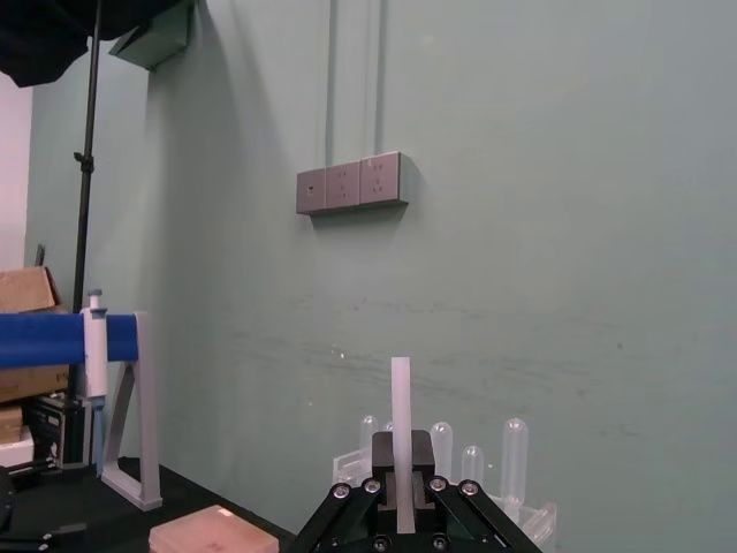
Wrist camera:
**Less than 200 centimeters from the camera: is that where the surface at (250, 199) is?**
Yep

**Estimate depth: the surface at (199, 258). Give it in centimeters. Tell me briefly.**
The distance from the camera to the surface at (199, 258) is 124 centimeters.

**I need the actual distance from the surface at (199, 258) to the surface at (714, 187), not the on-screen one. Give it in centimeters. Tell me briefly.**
Between the surface at (199, 258) and the surface at (714, 187), the distance is 113 centimeters.

